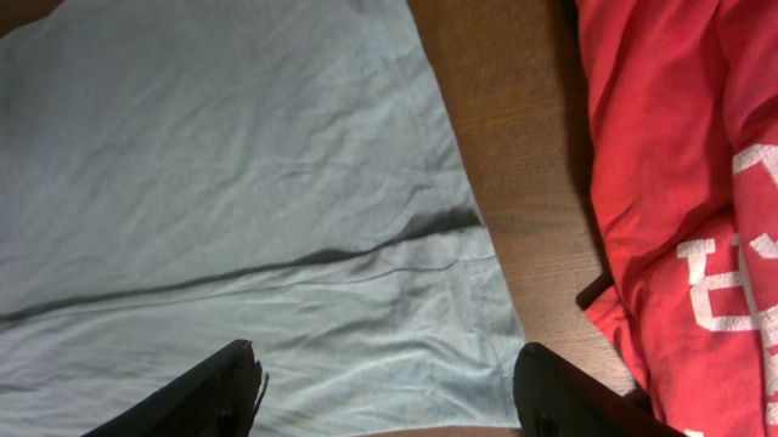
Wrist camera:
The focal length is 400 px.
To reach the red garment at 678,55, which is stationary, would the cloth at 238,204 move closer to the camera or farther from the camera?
closer
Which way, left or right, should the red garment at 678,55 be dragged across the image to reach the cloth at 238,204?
left
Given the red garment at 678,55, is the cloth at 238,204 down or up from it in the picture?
down
